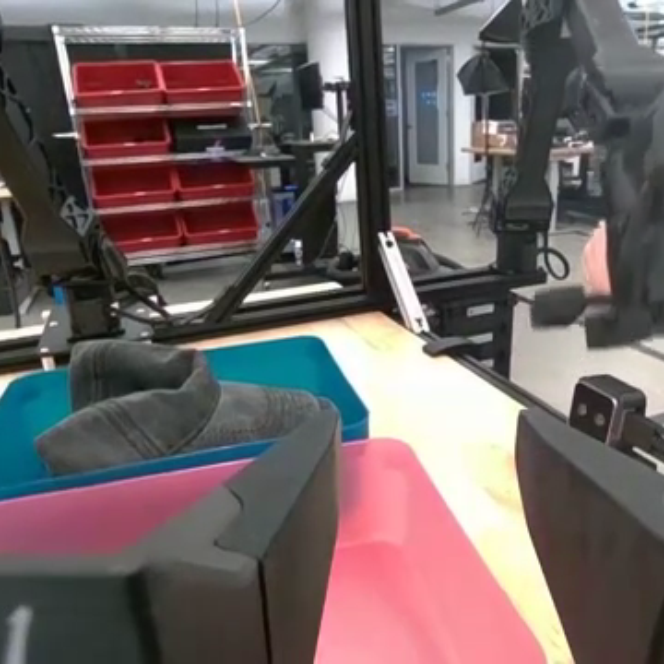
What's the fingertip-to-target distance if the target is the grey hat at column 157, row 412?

approx 30.3 cm

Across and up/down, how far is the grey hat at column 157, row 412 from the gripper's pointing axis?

14.9 cm left, 11.6 cm down

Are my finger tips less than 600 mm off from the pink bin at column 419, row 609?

yes

